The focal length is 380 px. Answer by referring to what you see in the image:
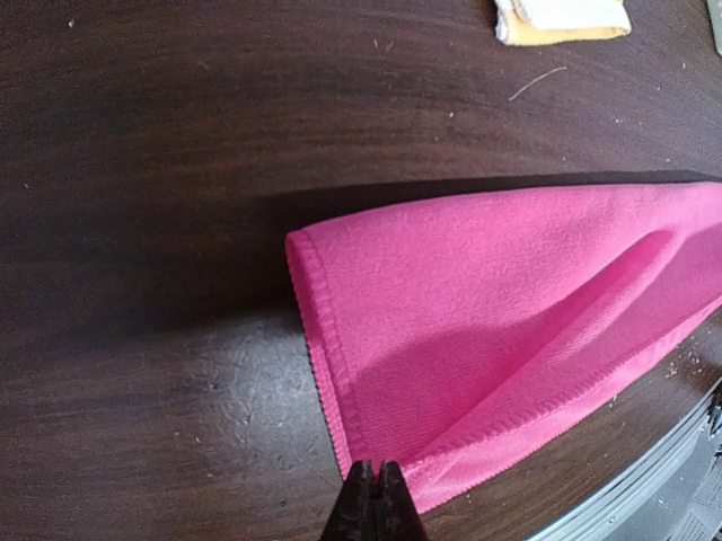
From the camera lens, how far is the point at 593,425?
25.3 cm

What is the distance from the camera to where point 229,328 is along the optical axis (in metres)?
0.14

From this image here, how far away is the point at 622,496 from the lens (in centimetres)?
33.2

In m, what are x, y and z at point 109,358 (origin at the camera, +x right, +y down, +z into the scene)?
(-0.099, 0.029, 0.119)

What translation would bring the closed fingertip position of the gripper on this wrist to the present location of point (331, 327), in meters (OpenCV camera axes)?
(-0.013, -0.039, 0.024)

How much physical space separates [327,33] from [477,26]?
7.5 cm

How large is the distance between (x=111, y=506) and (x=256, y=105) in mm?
187

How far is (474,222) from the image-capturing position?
0.14 meters

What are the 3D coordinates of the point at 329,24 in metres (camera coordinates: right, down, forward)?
(-0.016, -0.101, 0.125)

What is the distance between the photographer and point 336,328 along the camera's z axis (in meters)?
0.12

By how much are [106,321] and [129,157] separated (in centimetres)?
6.0

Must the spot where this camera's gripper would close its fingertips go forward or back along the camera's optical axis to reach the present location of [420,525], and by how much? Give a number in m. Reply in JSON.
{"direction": "back", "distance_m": 0.030}

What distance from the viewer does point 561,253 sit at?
6.34 inches

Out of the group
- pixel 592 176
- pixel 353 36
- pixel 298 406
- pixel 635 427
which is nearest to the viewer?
pixel 353 36

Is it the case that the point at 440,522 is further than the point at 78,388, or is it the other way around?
the point at 440,522

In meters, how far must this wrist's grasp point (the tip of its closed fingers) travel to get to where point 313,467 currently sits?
0.08

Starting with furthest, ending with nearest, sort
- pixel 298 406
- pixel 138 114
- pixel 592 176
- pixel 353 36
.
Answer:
pixel 592 176
pixel 298 406
pixel 353 36
pixel 138 114

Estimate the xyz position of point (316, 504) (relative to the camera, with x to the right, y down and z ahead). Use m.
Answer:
(-0.027, 0.112, 0.168)

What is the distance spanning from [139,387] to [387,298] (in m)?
0.10

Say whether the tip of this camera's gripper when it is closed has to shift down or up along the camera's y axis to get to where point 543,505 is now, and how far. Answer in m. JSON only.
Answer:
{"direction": "down", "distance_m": 0.131}

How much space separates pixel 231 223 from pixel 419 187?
76 mm

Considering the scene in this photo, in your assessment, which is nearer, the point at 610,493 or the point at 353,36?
the point at 353,36

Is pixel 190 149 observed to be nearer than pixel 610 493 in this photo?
Yes

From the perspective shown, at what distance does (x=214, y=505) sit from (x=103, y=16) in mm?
212

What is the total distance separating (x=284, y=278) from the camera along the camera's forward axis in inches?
5.54

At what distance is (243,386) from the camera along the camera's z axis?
5.60 inches

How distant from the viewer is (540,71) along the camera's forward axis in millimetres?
166
